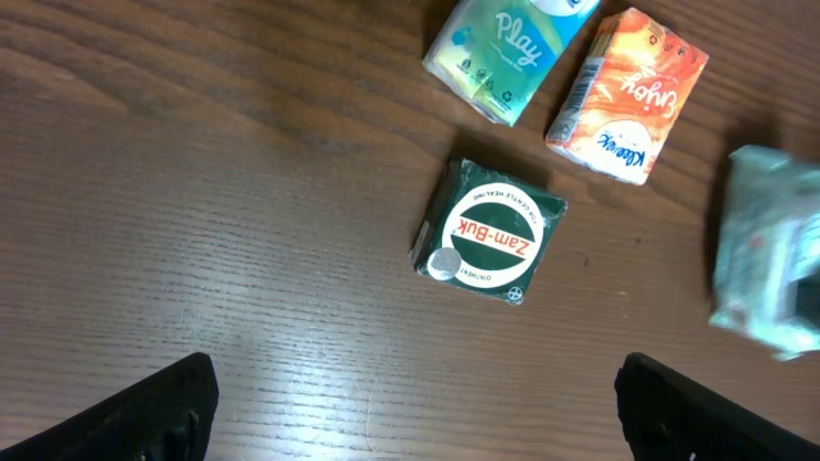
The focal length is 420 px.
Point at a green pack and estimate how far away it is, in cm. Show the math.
Location: (493, 217)
Endpoints: (428, 211), (542, 254)
Apparent span = sqrt((542 - 428)**2 + (254 - 211)**2) = 122 px
True span ~ 6.4 cm
Depth = focal length * true span / apparent span = 420 * 6.4 / 122 = 22.0 cm
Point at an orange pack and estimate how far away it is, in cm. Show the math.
Location: (642, 69)
Endpoints: (591, 169), (662, 27)
Apparent span = sqrt((662 - 591)**2 + (169 - 27)**2) = 159 px
True span ~ 7.4 cm
Depth = focal length * true span / apparent span = 420 * 7.4 / 159 = 19.5 cm
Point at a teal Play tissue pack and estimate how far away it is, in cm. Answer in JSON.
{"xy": [505, 37], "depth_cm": 18.1}
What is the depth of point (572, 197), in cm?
24.5
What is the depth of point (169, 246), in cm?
20.0
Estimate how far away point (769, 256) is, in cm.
24.3
